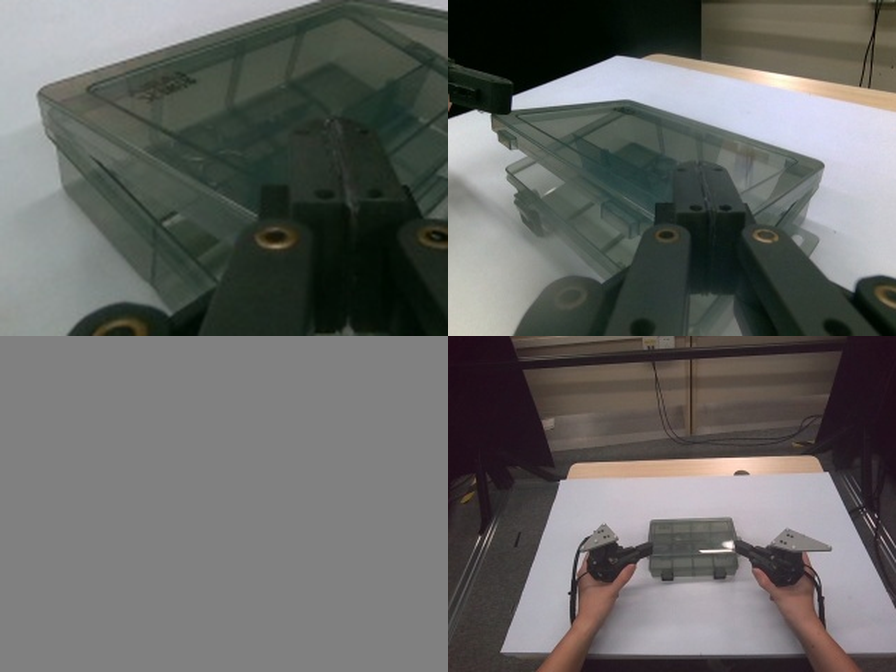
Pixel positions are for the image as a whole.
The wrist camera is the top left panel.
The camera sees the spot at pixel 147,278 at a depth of 0.18 metres.
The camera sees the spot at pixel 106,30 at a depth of 0.30 metres.
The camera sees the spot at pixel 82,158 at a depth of 0.18 metres.
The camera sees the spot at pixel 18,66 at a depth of 0.27 metres.
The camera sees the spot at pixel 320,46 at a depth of 0.28 metres.
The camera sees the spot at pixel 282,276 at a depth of 0.06 metres.
